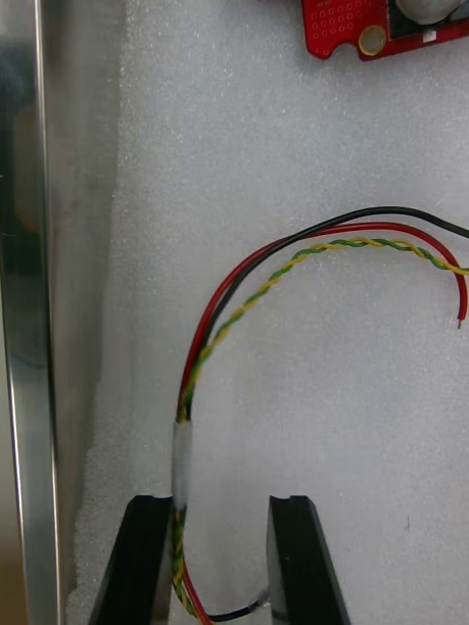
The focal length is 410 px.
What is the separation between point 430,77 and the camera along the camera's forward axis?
0.10 metres

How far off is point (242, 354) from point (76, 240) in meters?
0.06

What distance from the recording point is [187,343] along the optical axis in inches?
4.60

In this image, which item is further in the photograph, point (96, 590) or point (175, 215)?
point (96, 590)

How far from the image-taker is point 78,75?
0.291 ft

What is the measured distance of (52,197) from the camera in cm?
8.4

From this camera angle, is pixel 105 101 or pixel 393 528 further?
pixel 393 528

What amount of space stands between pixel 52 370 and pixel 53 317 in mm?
13

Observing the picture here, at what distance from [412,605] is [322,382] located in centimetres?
9.1

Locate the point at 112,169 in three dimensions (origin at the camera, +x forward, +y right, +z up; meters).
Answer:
(0.103, -0.032, 0.037)

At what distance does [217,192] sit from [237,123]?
0.69 inches

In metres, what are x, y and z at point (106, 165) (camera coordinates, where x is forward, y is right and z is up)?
(0.102, -0.033, 0.038)

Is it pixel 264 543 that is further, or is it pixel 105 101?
pixel 264 543

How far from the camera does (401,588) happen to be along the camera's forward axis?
13.8 cm

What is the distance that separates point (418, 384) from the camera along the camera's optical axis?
0.391ft

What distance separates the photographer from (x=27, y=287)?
0.286ft

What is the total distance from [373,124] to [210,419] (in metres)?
0.09

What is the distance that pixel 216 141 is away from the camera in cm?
10.2

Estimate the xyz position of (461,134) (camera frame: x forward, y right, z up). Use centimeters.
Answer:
(10.1, 5.6, 4.4)

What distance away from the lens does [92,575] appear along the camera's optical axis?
130 millimetres

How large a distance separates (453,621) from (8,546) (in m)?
0.16
